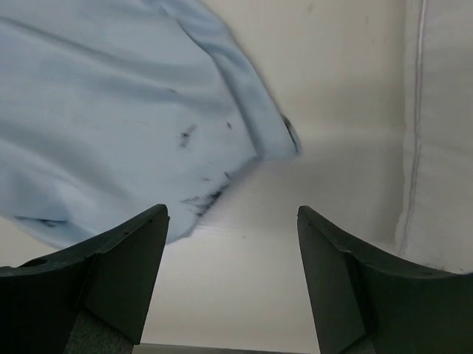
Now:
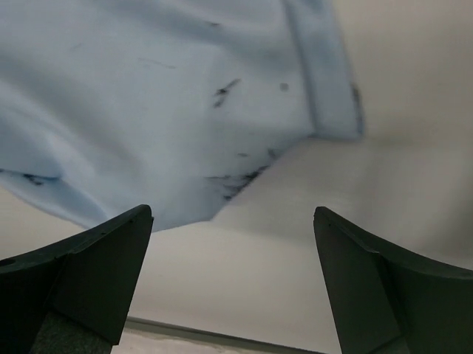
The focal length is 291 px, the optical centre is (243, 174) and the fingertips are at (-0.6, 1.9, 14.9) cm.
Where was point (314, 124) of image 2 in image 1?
[256, 149]
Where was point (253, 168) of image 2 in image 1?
[216, 188]
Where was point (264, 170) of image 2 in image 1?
[224, 190]
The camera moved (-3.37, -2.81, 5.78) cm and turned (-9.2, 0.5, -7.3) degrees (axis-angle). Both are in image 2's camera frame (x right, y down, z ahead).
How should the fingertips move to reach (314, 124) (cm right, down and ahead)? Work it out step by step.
In image 1: (256, 149)
Lens distortion: small
Corrected for the turn = (256, 149) rotated by (9.2, -0.5, 7.3) degrees = (260, 103)
Shift in x = 260 - 314 = -54 px
Pixels from centre = 260 - 243 = 17 px
Depth = (focal length * move right - pixels from centre * move ahead) / shift = (291 * (-3.37) - 17 * 5.78) / (-54) = (-980.67 - 98.26) / (-54) = -1078.93 / (-54) = 20.0 cm
Right of the camera = (x - centre x) * depth / focal length = (314 - 243) * 20.0 / 291 = 4.9 cm
Down from the camera = (y - centre y) * depth / focal length = (124 - 174) * 20.0 / 291 = -3.4 cm
Offset = (right, down, depth) - fingertips = (4.9, -3.4, 20.0) - (-0.6, 1.9, 14.9) = (5.5, -5.3, 5.1) cm
Would closing now pinch that exact spot? no
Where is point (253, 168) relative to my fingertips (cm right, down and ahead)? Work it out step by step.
In image 1: (216, 188)
Lens distortion: small
Corrected for the turn = (216, 188) rotated by (9.2, -0.5, 7.3) degrees = (215, 137)
Shift in x = 215 - 253 = -38 px
Pixels from centre = 215 - 243 = -28 px
Depth = (focal length * move right - pixels from centre * move ahead) / shift = (291 * (-3.37) - (-28) * 5.78) / (-38) = (-980.67 - (-161.84)) / (-38) = -818.83 / (-38) = 21.5 cm
Right of the camera = (x - centre x) * depth / focal length = (253 - 243) * 21.5 / 291 = 0.7 cm
Down from the camera = (y - centre y) * depth / focal length = (168 - 174) * 21.5 / 291 = -0.4 cm
Offset = (right, down, depth) - fingertips = (0.7, -0.4, 21.5) - (-0.6, 1.9, 14.9) = (1.3, -2.3, 6.6) cm
Would closing now pinch that exact spot? no
